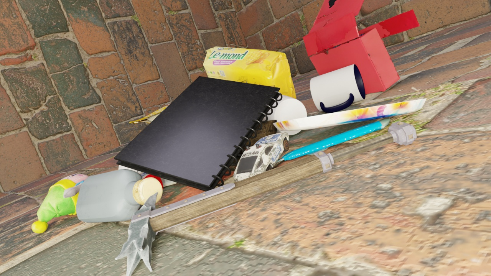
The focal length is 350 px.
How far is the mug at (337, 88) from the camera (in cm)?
75.9
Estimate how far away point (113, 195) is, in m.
0.48
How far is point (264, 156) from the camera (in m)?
0.45
